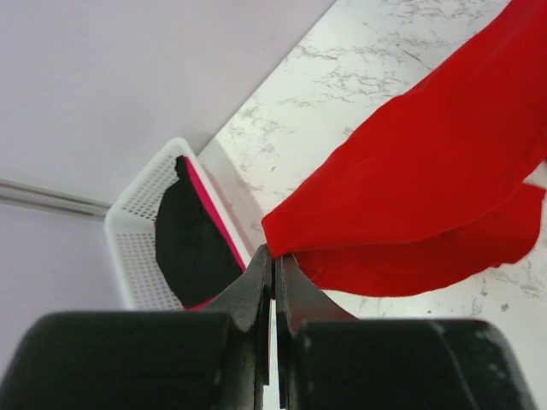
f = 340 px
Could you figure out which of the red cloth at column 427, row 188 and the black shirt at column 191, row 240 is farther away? My answer is the black shirt.
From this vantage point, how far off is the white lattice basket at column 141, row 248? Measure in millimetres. It's about 706 millimetres away.
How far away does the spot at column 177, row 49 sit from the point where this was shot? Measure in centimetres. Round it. Maybe 55 centimetres.
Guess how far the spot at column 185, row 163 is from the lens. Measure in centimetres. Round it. 60 centimetres.
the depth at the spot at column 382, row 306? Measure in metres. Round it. The depth is 0.48 metres.
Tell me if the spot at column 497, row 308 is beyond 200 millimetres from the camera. yes
